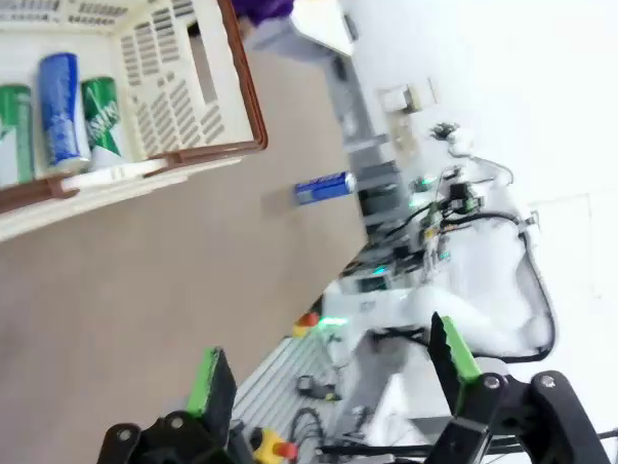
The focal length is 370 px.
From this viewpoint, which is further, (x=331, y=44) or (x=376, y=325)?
(x=331, y=44)

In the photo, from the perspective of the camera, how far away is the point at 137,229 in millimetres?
454

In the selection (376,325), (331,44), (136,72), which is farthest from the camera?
(331,44)

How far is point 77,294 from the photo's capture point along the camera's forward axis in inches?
14.14

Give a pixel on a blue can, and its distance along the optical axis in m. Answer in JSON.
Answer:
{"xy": [62, 107], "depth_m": 0.319}

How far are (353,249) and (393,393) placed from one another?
2.143 ft

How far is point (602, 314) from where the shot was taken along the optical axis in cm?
317.4

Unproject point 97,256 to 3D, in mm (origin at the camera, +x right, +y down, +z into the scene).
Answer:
(-250, 27, 392)

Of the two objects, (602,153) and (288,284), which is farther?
(602,153)

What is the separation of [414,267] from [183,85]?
3000 millimetres

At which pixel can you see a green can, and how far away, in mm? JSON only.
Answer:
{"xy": [10, 132], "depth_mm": 265}

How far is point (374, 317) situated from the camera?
1.051 metres

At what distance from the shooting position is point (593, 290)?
145.17 inches

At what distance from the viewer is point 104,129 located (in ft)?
1.210

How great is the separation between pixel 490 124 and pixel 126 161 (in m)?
4.190

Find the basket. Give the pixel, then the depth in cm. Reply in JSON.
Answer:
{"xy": [243, 79], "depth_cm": 36.1}

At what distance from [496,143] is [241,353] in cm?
407.8

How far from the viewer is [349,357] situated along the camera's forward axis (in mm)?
1164

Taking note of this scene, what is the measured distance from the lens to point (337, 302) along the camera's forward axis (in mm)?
1122

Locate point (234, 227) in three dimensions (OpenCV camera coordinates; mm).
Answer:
(-129, -8, 632)
